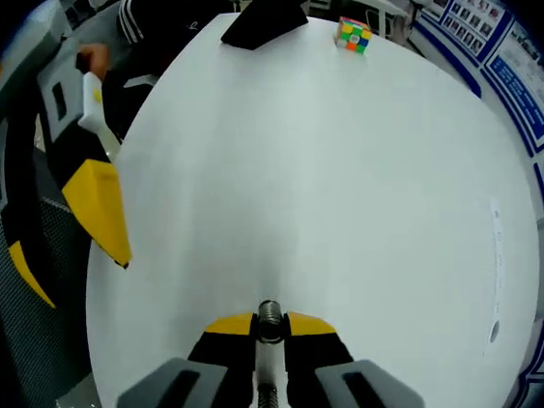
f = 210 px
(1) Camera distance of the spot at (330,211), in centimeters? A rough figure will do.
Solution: About 17 cm
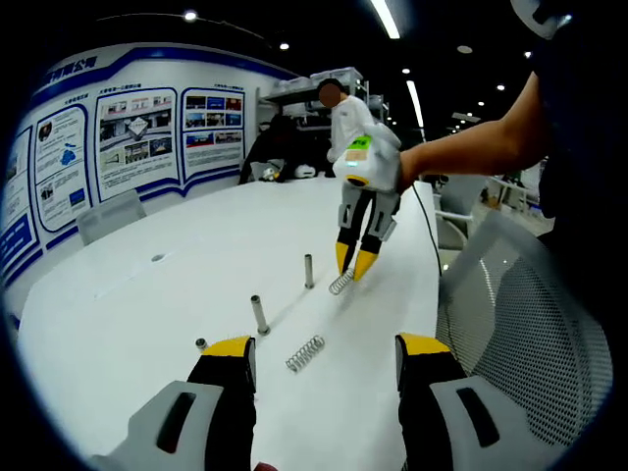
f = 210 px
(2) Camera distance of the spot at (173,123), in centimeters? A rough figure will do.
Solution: About 145 cm
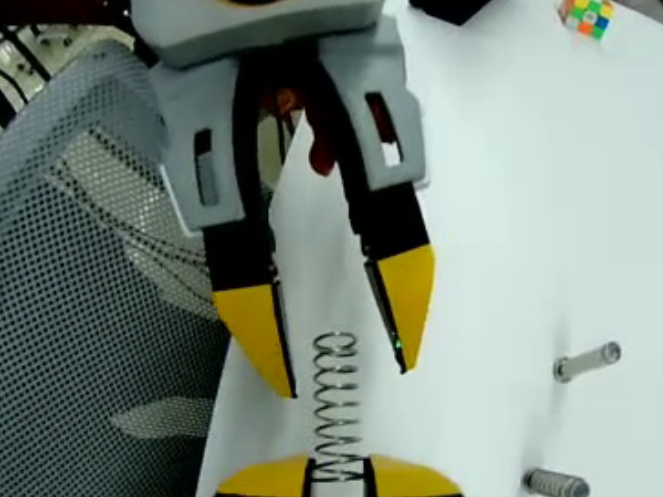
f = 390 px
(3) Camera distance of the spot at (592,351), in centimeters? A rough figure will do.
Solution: About 17 cm
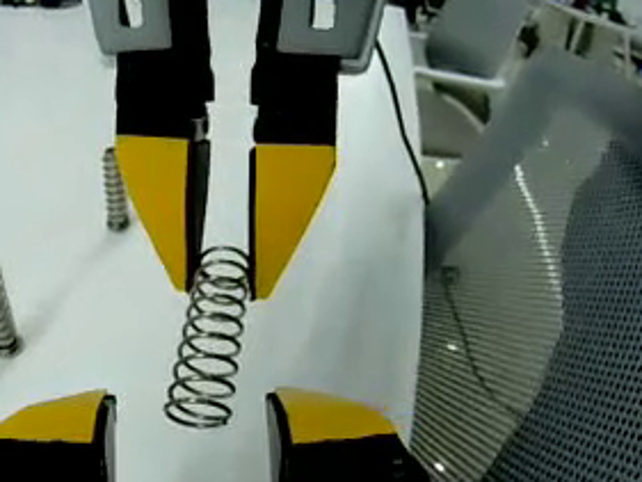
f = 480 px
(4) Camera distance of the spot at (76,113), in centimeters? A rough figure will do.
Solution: About 45 cm
